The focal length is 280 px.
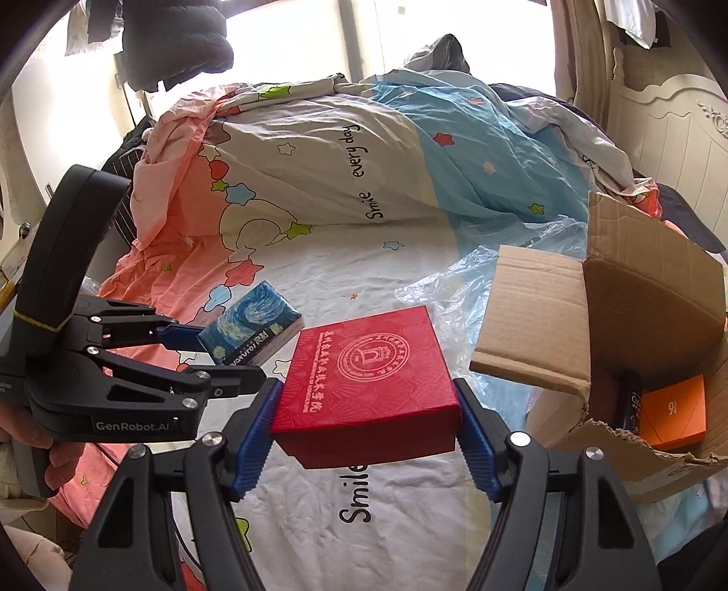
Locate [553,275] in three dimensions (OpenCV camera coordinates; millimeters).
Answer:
(145, -27, 178)

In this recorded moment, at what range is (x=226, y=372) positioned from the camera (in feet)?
0.46

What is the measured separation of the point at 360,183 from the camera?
1.525ft

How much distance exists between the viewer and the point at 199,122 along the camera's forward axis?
0.42 meters

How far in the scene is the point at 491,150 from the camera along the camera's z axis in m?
0.40

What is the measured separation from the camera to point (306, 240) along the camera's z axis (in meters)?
0.52

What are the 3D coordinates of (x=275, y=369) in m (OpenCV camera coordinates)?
(-0.114, 0.074, 0.338)

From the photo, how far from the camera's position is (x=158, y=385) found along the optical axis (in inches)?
4.01

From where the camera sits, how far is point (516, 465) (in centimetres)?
6.4

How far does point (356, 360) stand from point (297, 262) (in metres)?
0.40

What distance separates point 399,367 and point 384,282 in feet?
1.04

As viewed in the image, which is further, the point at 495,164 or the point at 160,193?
the point at 160,193

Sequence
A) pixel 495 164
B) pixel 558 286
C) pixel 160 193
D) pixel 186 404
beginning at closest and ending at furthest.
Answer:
pixel 186 404 → pixel 558 286 → pixel 495 164 → pixel 160 193

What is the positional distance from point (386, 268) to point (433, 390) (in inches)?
14.13

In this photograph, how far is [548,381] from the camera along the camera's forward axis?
0.395 ft

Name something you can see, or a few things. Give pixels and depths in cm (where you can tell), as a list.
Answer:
- open carton (637, 346)
- red box (369, 378): 10.5 cm

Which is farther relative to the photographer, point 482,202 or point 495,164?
point 482,202

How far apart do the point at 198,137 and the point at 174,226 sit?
22.3cm
